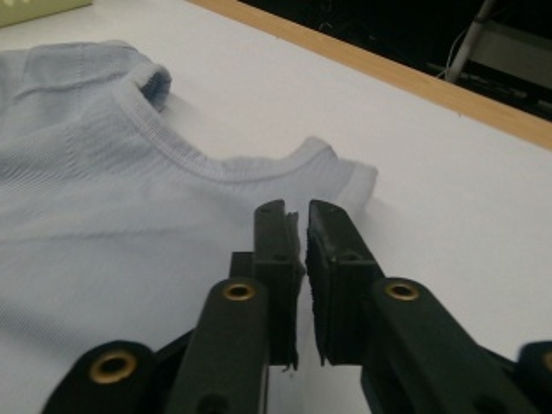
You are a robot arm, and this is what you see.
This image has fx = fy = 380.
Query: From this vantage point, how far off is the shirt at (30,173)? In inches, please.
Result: 8.1 inches
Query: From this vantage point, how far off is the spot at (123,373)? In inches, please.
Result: 2.1 inches
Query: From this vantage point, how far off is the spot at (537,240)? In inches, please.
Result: 9.3 inches
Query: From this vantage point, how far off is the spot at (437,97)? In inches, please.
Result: 15.4 inches
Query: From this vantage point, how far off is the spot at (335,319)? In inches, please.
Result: 3.1 inches
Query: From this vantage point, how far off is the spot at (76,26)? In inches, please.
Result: 14.5 inches
